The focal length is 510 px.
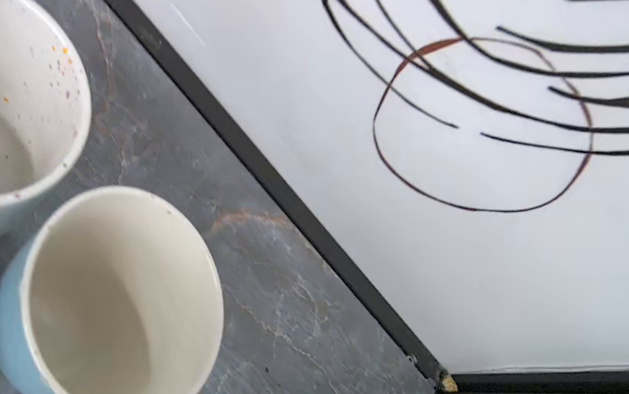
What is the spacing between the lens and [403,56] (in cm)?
34.2

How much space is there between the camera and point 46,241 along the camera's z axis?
0.522 feet

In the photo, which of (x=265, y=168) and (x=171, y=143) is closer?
(x=171, y=143)

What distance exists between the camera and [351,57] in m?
0.352

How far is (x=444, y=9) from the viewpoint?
1.049 ft

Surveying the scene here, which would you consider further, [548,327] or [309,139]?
[548,327]

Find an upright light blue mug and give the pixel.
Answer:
(111, 307)

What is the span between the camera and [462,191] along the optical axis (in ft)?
1.271

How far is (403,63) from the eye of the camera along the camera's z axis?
345 millimetres

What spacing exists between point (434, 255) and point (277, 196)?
12.4cm

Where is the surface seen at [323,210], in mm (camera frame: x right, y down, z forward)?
(2, 11, 439)

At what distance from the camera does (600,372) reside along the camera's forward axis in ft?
1.439

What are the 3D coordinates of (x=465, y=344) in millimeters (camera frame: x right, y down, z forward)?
(116, 116, 476)

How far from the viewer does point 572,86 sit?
32.6 cm

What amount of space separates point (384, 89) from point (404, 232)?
114mm

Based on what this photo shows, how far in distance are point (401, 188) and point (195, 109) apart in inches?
6.21

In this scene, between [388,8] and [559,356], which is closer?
[388,8]

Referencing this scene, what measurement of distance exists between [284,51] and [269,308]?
0.544 feet
